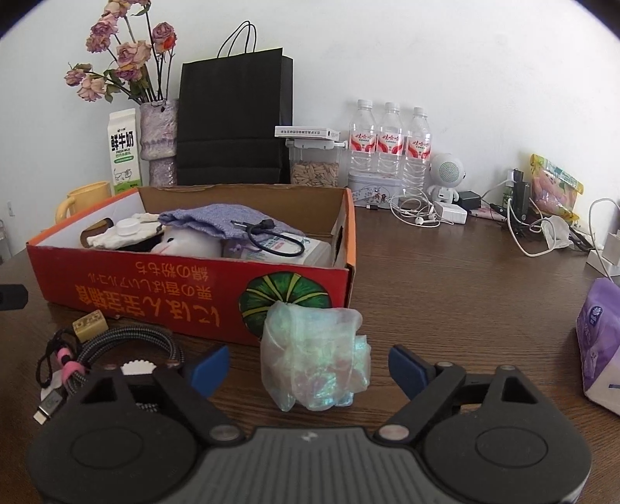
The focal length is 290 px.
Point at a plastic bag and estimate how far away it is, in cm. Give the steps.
Position in the image: (315, 361)
Opposite edges: (260, 356), (370, 356)
Size in the image = 370 − 260 = 110 px
Physical size ≈ 4.8 cm
Distance from the camera = focal length × physical size / size in the image = 290 × 4.8 / 110 = 12.7 cm
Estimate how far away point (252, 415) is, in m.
0.151
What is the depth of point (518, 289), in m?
0.293
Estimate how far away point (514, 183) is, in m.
0.539
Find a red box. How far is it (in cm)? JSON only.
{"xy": [223, 300], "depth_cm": 17.8}
